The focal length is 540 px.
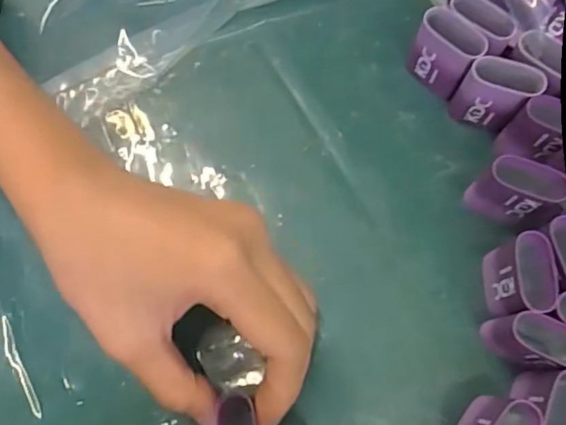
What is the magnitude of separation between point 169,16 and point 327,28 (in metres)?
0.09

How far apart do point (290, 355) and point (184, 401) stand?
0.05 meters

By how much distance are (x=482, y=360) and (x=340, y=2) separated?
0.21m

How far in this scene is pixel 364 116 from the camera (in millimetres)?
309

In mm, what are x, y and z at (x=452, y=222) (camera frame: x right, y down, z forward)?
(89, 5, 282)

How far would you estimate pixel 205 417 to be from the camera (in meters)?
0.22

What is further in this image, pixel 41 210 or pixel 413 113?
pixel 413 113

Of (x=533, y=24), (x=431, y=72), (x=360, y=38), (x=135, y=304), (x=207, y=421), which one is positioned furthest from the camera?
(x=360, y=38)

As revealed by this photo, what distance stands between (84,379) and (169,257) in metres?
0.10

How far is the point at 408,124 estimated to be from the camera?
29.9cm

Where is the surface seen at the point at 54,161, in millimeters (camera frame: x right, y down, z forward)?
(-90, -20, 212)

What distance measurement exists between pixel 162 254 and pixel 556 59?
0.674 feet

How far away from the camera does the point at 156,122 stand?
310 mm

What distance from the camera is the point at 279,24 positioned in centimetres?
30.1

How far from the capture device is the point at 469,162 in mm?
285

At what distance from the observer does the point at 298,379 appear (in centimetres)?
20.0

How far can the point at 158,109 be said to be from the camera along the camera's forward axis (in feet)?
1.01

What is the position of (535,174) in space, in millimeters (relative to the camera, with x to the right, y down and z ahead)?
(114, -17, 244)

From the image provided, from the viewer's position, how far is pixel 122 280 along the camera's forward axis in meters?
0.19

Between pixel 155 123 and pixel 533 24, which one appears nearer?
pixel 533 24

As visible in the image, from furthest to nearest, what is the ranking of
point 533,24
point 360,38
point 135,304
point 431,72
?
point 360,38 → point 431,72 → point 533,24 → point 135,304

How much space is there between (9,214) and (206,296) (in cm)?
13.8

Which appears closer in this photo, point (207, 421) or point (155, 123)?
point (207, 421)
